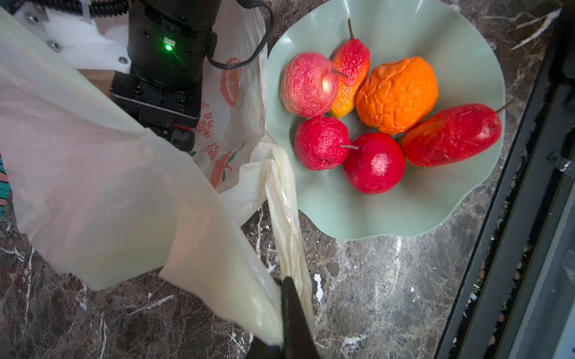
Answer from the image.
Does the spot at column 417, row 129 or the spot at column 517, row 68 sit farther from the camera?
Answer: spot at column 517, row 68
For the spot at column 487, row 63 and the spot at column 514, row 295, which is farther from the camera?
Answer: spot at column 514, row 295
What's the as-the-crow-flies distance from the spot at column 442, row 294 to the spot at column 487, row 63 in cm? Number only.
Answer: 22.0
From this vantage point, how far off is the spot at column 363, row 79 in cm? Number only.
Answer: 21.7
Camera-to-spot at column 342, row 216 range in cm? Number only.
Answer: 20.4
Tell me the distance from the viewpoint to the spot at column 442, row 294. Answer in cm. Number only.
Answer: 22.3
